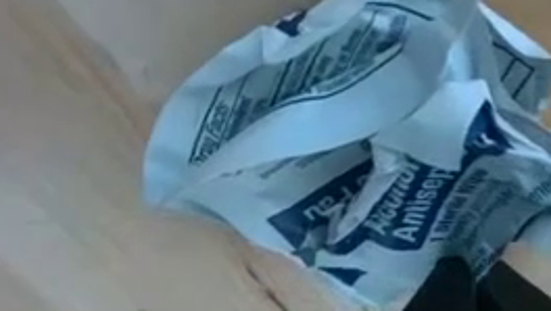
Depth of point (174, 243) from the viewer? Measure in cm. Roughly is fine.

~11 cm

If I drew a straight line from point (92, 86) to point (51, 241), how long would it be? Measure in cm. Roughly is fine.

~3 cm

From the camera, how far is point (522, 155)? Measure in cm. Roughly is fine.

~8 cm

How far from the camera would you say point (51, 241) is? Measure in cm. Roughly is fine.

~12 cm

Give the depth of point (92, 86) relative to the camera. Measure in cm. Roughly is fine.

~10 cm

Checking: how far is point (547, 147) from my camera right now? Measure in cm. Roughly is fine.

~8 cm

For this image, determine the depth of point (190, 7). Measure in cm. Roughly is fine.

~9 cm

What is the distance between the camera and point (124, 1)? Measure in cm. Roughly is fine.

~9 cm

